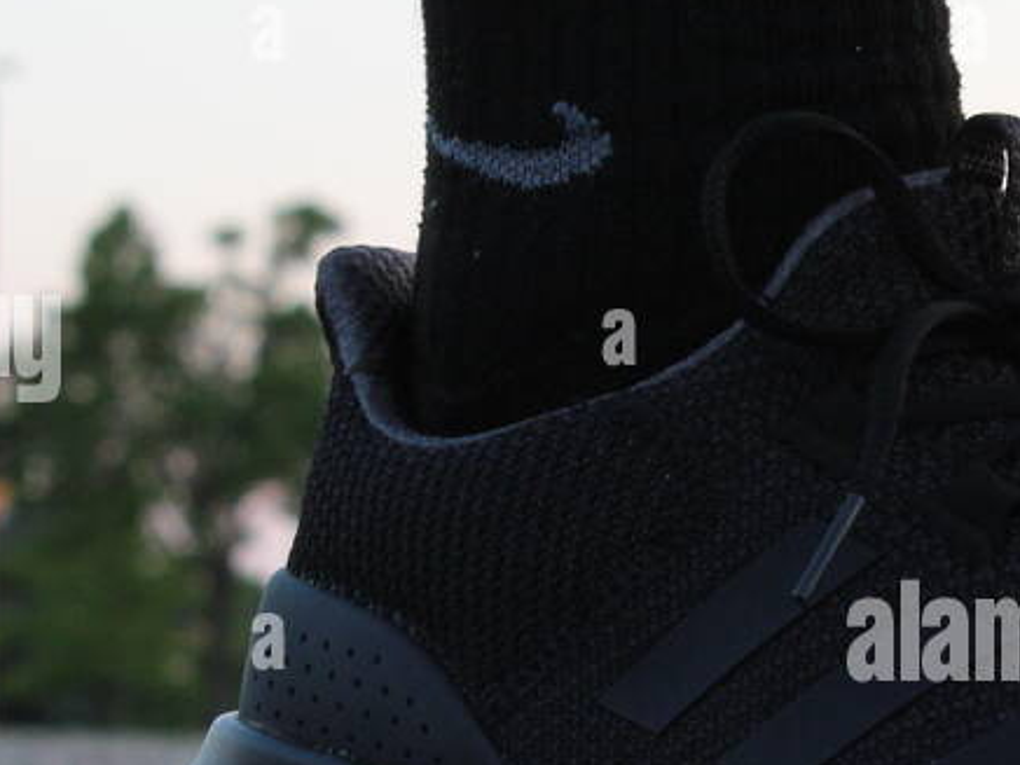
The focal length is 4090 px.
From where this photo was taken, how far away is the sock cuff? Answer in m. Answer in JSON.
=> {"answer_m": 0.654}
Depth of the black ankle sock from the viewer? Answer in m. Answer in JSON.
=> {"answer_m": 0.659}
